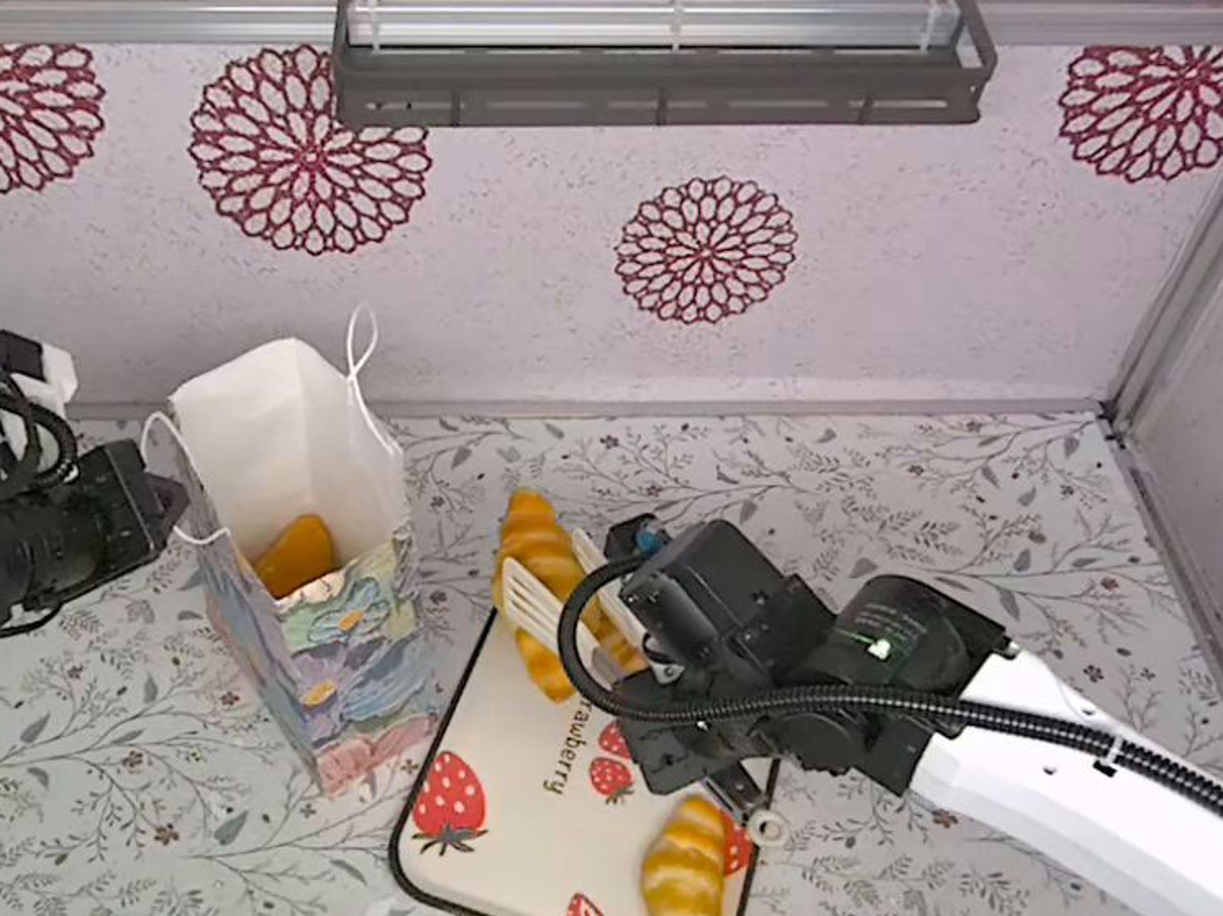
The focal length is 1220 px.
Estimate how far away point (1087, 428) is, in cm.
123.6
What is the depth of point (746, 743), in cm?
59.5
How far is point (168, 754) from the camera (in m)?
1.00
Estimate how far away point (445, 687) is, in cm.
103.3
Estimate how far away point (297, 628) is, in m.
0.79
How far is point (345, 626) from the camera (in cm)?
81.7
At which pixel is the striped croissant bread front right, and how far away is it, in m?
(684, 867), 0.890 m
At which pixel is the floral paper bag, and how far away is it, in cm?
(289, 472), 102.1 cm
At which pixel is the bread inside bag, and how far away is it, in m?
(302, 548), 1.042 m
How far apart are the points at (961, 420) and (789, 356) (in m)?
0.18
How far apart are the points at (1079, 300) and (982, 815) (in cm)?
84.9
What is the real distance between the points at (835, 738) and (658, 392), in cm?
80.9
